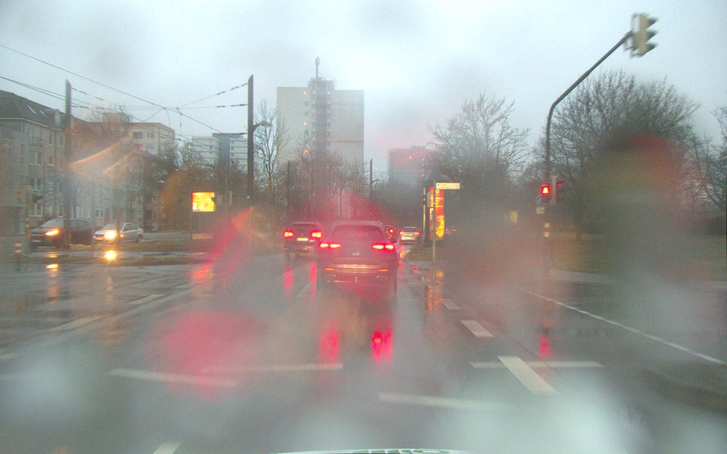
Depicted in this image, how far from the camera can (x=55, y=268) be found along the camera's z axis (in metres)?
21.2

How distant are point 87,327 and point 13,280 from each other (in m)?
14.0

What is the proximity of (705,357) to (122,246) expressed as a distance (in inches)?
1325

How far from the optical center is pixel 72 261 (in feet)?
77.7

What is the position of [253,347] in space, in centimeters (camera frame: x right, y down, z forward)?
(-146, 149, 771)

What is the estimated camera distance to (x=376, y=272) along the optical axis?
42.6ft

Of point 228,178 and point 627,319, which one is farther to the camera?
point 228,178

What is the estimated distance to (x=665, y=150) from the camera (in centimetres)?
3663

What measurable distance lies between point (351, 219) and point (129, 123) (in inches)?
1098

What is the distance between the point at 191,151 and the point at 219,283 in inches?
871

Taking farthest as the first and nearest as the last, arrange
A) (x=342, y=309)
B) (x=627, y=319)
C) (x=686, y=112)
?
(x=686, y=112)
(x=342, y=309)
(x=627, y=319)

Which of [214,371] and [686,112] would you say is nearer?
[214,371]

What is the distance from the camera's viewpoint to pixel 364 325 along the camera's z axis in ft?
42.4

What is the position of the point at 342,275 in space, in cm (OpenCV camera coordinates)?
(-56, 105, 1296)

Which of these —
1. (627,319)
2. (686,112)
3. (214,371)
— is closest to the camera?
(214,371)

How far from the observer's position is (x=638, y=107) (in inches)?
1380

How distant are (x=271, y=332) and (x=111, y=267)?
45.0 feet

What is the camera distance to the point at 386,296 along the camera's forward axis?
13.0m

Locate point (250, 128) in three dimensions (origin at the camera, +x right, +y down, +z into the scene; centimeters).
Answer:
(-597, -456, 3069)

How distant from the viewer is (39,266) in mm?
21165

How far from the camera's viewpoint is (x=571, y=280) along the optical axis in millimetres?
19418

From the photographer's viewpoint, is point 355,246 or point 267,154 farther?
point 267,154

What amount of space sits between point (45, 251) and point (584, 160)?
3826cm
